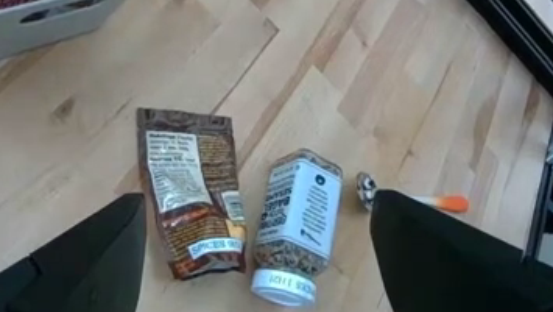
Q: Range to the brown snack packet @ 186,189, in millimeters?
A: 349 mm
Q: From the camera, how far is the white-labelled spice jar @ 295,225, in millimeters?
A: 360 mm
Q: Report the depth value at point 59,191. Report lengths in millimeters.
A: 311 mm
